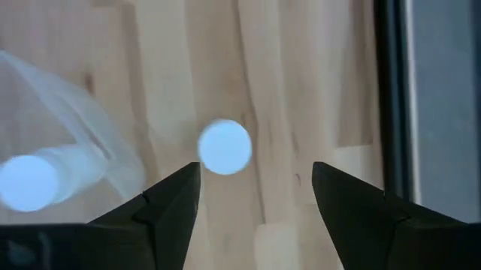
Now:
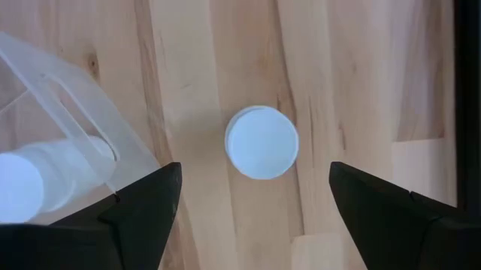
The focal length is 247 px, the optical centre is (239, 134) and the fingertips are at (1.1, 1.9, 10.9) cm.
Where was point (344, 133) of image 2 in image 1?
[296, 142]
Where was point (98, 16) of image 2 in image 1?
[95, 44]
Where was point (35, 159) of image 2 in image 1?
[52, 161]
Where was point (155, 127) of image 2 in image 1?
[141, 134]
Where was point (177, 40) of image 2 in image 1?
[161, 65]
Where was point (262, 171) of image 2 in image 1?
[226, 168]
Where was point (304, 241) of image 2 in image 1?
[265, 229]
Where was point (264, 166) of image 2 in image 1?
[227, 164]
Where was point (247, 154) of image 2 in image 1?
[215, 155]
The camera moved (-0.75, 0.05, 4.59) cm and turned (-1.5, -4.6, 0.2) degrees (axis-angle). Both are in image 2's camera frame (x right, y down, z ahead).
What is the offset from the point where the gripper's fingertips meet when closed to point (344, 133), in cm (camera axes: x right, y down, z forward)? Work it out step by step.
Same point in image 1: (296, 142)
Lens distortion: small
Corrected for the turn = (296, 142) rotated by (1.5, 4.6, -0.2) degrees = (317, 135)
Shift in x = 317 - 344 = -27 px
Pixels from centre = 317 - 239 = 78 px
Depth = (focal length * move right - pixels from centre * move ahead) / shift = (247 * (-0.75) - 78 * 4.59) / (-27) = (-185.25 - 358.02) / (-27) = -543.27 / (-27) = 20.1 cm
Right of the camera = (x - centre x) * depth / focal length = (344 - 239) * 20.1 / 247 = 8.5 cm
Down from the camera = (y - centre y) * depth / focal length = (133 - 134) * 20.1 / 247 = -0.1 cm
From the fingertips = (right, down, depth) - fingertips = (8.5, -0.1, 20.1) - (1.1, 1.9, 10.9) = (7.4, -2.0, 9.2) cm
Would closing now pinch that exact spot? no
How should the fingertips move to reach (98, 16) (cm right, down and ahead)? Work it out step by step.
Same point in image 1: (95, 44)
Lens distortion: small
Corrected for the turn = (95, 44) rotated by (1.5, 4.6, -0.2) degrees = (119, 41)
Shift in y = 41 - 16 = 25 px
Pixels from centre = 41 - 134 = -93 px
Depth = (focal length * move down - pixels from centre * move ahead) / shift = (247 * 0.05 - (-93) * 4.59) / 25 = (12.35 - (-426.87)) / 25 = 439.22 / 25 = 17.6 cm
Right of the camera: about -10.2 cm
Down from the camera: about -8.6 cm
From the fingertips = (right, down, depth) - fingertips = (-10.2, -8.6, 17.6) - (1.1, 1.9, 10.9) = (-11.3, -10.5, 6.7) cm
Would closing now pinch that exact spot? no
